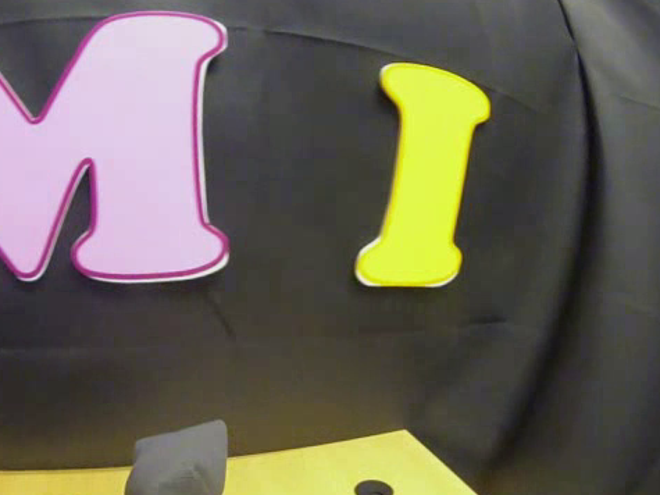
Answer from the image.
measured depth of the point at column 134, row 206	14.8in
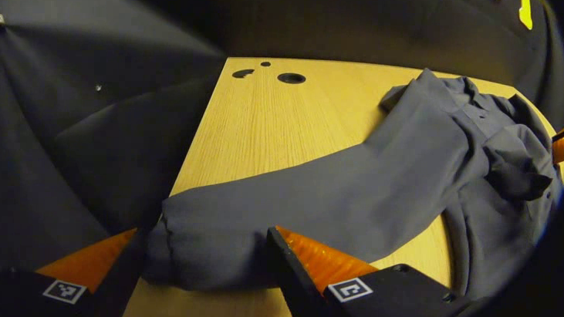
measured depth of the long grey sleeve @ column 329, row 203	8.7in
